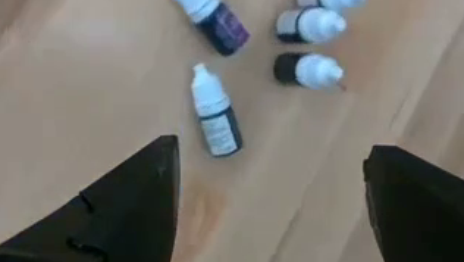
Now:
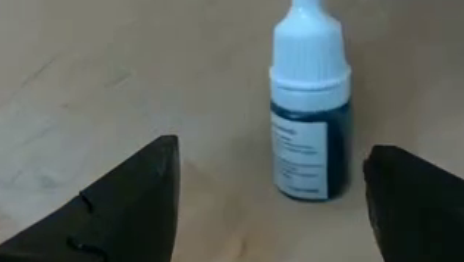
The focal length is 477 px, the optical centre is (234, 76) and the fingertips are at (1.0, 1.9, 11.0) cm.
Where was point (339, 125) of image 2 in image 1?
[230, 114]
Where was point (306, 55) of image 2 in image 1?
[208, 90]
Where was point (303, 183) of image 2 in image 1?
[224, 145]
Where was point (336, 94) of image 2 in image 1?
[226, 102]
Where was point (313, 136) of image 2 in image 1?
[222, 122]
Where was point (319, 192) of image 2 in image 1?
[232, 147]
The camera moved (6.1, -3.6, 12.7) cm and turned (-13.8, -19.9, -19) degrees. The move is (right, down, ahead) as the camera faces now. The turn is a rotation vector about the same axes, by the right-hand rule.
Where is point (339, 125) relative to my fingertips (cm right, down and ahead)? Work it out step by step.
Same point in image 1: (230, 114)
Lens distortion: small
With the camera's turn undone = (230, 114) rotated by (13.8, 19.9, 19) degrees = (407, 24)
Parallax in y = 24 - 125 = -101 px
Pixels from centre = 24 - 76 = -52 px
Depth = (focal length * move down - pixels from centre * move ahead) / parallax = (477 * (-3.6) - (-52) * 12.7) / (-101) = (-1717.2 - (-660.4)) / (-101) = -1056.8 / (-101) = 10.5 cm
Right of the camera = (x - centre x) * depth / focal length = (339 - 234) * 10.5 / 477 = 2.3 cm
Down from the camera = (y - centre y) * depth / focal length = (125 - 76) * 10.5 / 477 = 1.1 cm
From the fingertips = (right, down, depth) - fingertips = (2.3, 1.1, 10.5) - (1.0, 1.9, 11.0) = (1.3, -0.8, -0.5) cm
If I closed now, would that point be between the fingertips? yes
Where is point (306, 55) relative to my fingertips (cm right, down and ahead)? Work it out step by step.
Same point in image 1: (208, 90)
Lens distortion: small
With the camera's turn undone = (208, 90) rotated by (13.8, 19.9, 19) degrees = (394, -8)
Parallax in x = 394 - 306 = 88 px
Pixels from centre = 394 - 234 = 160 px
Depth = (focal length * move right - pixels from centre * move ahead) / parallax = (477 * 6.1 - 160 * 12.7) / 88 = (2909.7 - 2032) / 88 = 877.7 / 88 = 10.0 cm
Right of the camera = (x - centre x) * depth / focal length = (306 - 234) * 10.0 / 477 = 1.5 cm
Down from the camera = (y - centre y) * depth / focal length = (55 - 76) * 10.0 / 477 = -0.4 cm
From the fingertips = (right, down, depth) - fingertips = (1.5, -0.4, 10.0) - (1.0, 1.9, 11.0) = (0.5, -2.3, -1.0) cm
If I closed now, would that point be between the fingertips? no
